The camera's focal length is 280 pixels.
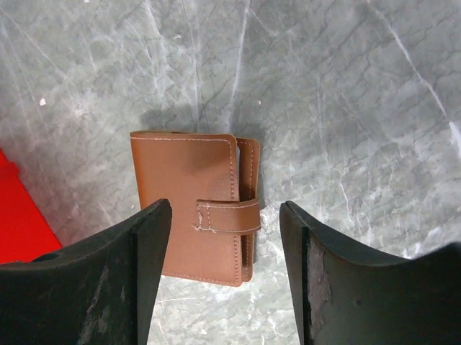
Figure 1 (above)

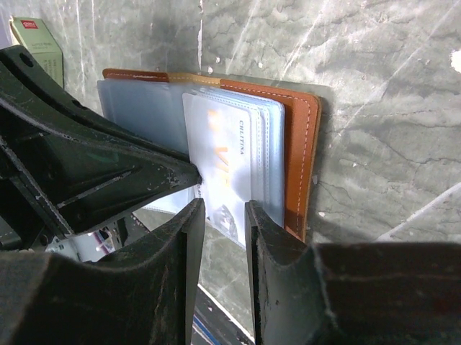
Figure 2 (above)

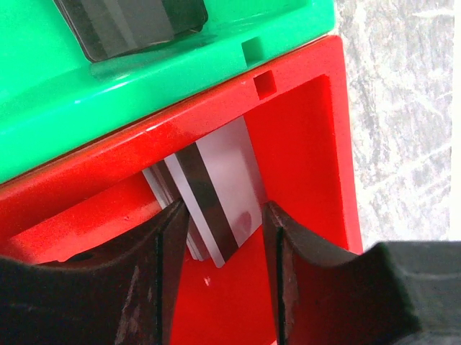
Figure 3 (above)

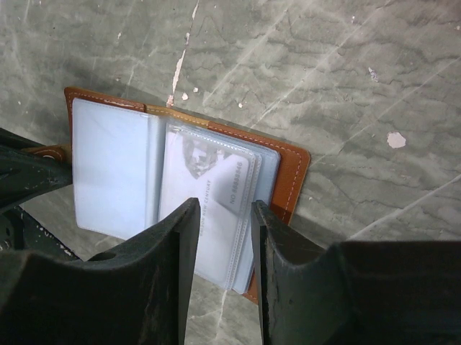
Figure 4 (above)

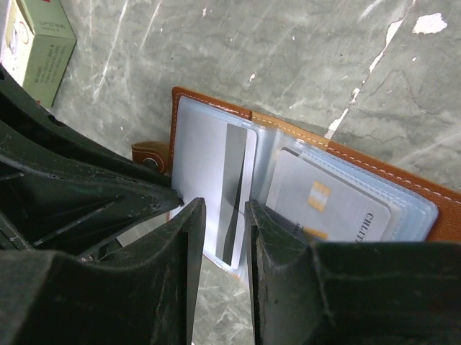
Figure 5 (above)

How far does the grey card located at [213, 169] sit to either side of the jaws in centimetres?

0.9 centimetres left

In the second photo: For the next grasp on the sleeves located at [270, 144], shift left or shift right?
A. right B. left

A

